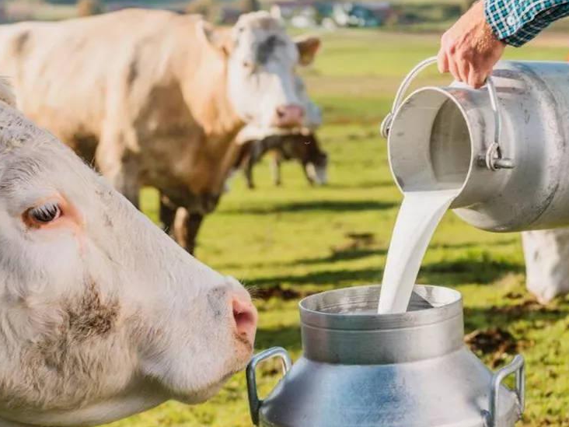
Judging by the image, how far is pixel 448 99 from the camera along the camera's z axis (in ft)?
8.69

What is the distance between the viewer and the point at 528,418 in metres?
4.25

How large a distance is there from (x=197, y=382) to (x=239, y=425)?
2198 mm

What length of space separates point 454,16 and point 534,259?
16.5 metres

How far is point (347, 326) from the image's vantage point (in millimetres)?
2152

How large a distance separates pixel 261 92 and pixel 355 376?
605 cm

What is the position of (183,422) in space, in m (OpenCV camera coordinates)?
(-0.40, 0.83, 4.63)

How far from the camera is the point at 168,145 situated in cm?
785

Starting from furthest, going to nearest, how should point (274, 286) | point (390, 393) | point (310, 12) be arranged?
point (310, 12), point (274, 286), point (390, 393)

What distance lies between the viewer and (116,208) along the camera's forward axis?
2.32 metres

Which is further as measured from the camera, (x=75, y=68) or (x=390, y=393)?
(x=75, y=68)

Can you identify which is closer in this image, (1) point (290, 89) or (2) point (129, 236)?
(2) point (129, 236)

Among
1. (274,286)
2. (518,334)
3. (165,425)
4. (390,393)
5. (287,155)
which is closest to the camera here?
(390,393)

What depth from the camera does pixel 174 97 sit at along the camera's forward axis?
7.97 m

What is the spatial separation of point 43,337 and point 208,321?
318mm

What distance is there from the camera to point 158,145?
781 cm

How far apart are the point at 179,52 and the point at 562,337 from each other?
375cm

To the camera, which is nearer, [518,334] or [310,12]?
[518,334]

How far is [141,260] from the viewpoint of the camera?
2311mm

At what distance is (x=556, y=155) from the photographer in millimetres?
2481

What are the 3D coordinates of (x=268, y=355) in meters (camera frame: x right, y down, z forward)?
(-0.03, 0.28, 2.29)

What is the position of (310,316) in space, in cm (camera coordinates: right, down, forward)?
(5, 20, 224)

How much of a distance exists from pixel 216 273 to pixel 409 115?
1.89ft
